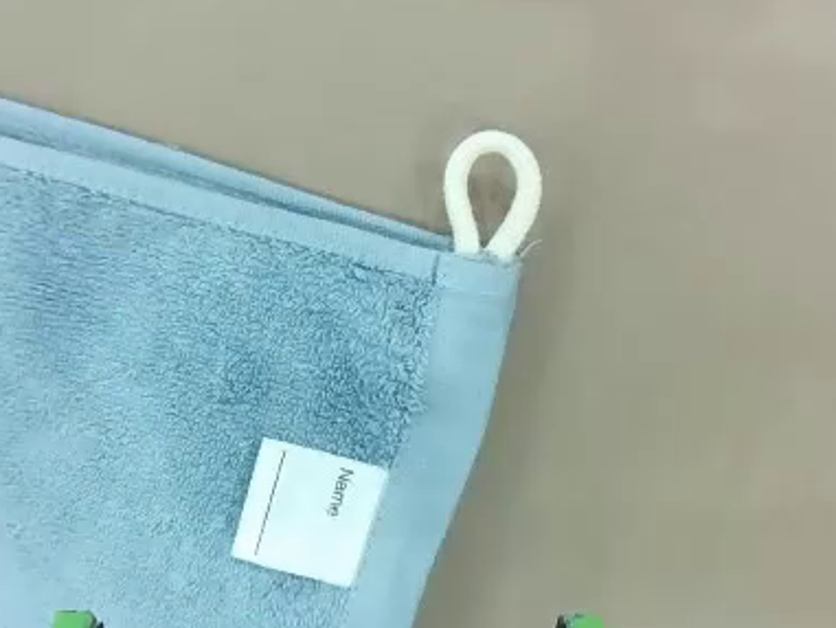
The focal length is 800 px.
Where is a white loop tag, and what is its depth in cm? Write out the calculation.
Location: (488, 141)
Edge pixels: (492, 130), (492, 255)
Size in pixels = 255 - 130 = 125 px
Physical size ≈ 3.1 cm
Distance = focal length * physical size / size in pixels = 800 * 3.1 / 125 = 19.8 cm
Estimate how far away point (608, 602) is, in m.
0.202
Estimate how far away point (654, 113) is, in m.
0.184
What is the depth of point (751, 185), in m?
0.186
